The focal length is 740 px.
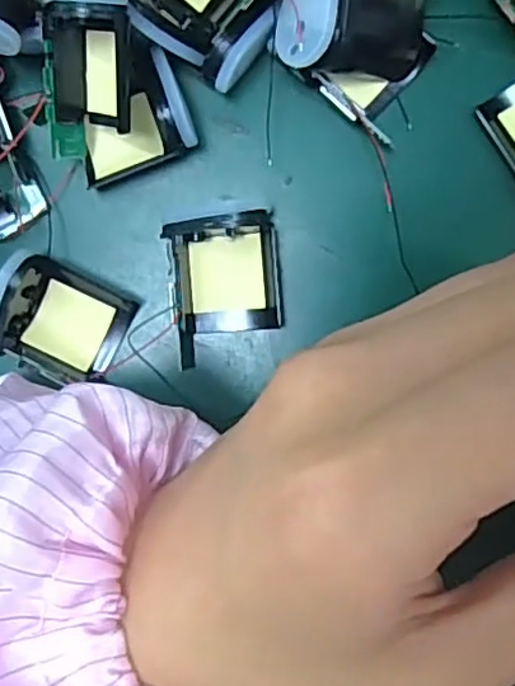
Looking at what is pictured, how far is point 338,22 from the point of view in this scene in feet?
0.685

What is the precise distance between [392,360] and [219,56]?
0.462 ft

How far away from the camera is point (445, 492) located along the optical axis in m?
0.111

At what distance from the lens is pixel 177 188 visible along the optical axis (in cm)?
25.5

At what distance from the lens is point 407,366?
4.89 inches

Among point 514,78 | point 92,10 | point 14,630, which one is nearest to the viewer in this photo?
point 14,630

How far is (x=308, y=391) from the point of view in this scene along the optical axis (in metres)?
0.127

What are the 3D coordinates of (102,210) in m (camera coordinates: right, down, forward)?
(-0.054, -0.046, 0.253)

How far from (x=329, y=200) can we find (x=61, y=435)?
5.43 inches

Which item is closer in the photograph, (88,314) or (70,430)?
(70,430)

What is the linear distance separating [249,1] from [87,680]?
190mm

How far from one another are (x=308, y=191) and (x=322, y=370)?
5.46 inches

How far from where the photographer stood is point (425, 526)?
111mm

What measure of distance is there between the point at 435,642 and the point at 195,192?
16.8cm

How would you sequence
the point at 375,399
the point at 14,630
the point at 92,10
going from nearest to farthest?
the point at 375,399 < the point at 14,630 < the point at 92,10

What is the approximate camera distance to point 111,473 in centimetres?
16.1

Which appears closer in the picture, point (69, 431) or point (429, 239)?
point (69, 431)

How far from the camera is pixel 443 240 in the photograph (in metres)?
0.263

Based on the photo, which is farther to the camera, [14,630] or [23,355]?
[23,355]

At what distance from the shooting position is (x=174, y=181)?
0.255 metres

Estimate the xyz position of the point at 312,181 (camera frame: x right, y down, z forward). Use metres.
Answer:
(0.019, -0.056, 0.254)

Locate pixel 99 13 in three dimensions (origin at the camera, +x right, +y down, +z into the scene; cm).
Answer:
(-4.5, -9.3, 20.1)
